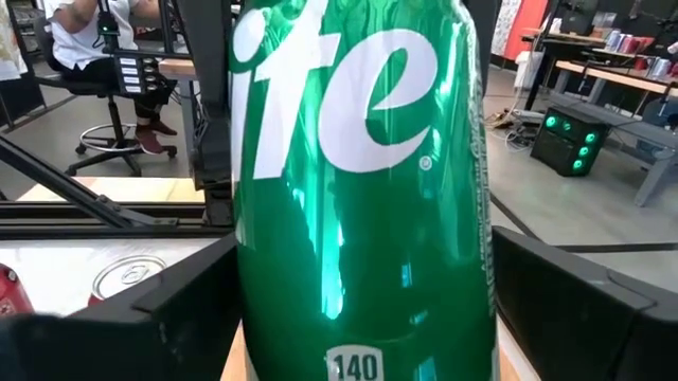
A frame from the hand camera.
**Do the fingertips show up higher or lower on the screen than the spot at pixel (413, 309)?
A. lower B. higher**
B. higher

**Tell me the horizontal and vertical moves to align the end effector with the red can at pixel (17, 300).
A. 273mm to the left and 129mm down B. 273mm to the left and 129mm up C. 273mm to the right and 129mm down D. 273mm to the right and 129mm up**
A. 273mm to the left and 129mm down

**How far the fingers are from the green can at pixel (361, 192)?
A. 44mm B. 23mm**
A. 44mm

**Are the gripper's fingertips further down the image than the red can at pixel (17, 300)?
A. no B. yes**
A. no

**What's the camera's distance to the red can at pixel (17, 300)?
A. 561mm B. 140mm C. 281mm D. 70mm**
C. 281mm

